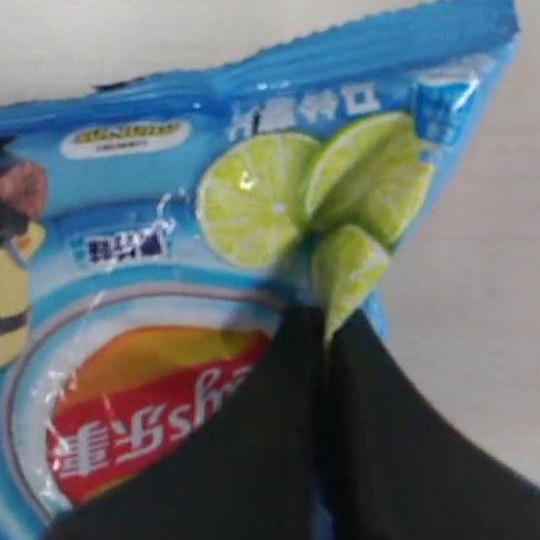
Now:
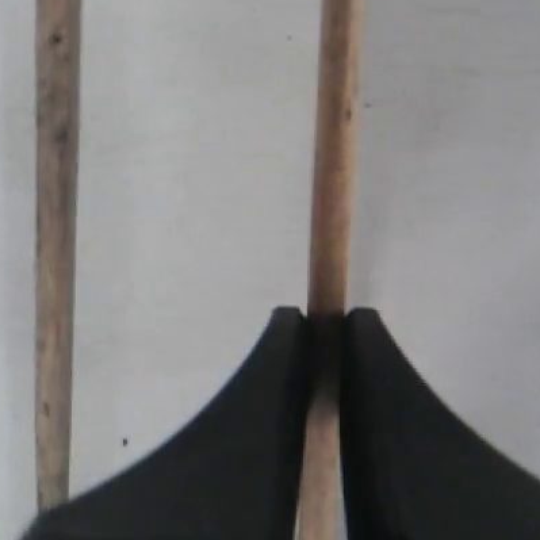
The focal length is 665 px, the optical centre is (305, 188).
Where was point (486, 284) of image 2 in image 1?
out of view
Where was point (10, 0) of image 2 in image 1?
out of view
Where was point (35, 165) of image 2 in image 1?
out of view
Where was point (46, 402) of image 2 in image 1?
out of view
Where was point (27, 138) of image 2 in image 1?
out of view
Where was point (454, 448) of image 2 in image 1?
on the gripper
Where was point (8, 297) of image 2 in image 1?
out of view
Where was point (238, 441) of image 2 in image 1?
on the gripper
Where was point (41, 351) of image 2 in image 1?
out of view
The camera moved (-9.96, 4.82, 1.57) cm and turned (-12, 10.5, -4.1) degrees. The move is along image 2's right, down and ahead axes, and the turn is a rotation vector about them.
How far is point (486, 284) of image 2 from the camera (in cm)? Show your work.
In image 1: out of view, so can't triangulate
Depth by eye: about 16.4 cm
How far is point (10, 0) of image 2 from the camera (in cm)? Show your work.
In image 1: out of view, so can't triangulate
Depth by eye: about 12.0 cm
